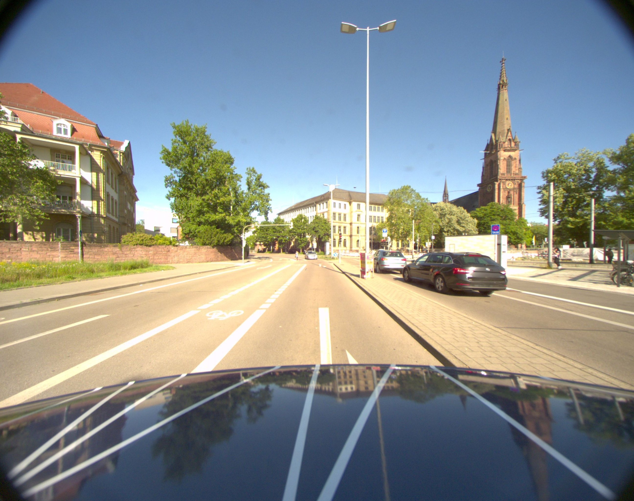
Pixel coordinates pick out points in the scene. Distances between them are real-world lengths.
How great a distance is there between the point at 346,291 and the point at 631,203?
5874cm

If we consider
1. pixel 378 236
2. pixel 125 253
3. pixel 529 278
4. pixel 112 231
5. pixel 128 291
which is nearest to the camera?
pixel 128 291

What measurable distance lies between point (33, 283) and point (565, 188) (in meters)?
67.7

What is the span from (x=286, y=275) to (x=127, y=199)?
45.9 meters

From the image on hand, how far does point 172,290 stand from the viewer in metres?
10.3

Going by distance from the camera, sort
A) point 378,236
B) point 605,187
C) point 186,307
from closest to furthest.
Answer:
1. point 186,307
2. point 605,187
3. point 378,236

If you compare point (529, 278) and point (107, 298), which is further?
point (529, 278)

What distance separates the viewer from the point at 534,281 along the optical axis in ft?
38.2

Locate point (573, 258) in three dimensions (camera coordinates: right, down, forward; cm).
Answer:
(3574, 74, 3114)

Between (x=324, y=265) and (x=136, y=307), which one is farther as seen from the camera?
(x=324, y=265)

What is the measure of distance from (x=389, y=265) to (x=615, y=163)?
55.8 m

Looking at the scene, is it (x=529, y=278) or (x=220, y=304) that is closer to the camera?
(x=220, y=304)

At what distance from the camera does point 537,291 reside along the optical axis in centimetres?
933

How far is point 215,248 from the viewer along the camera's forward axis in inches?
1249

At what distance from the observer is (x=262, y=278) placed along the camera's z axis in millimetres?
13937

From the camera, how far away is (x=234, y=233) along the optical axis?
37068 millimetres

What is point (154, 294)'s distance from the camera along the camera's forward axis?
373 inches

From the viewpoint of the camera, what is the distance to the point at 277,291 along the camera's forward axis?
371 inches

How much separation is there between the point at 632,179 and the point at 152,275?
207ft

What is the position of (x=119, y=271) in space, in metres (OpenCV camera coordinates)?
(-13.96, 1.29, 15.62)

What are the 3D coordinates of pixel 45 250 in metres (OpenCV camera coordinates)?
(-22.97, -0.17, 18.75)

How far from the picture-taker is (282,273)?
16.6 metres

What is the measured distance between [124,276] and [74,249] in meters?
11.4
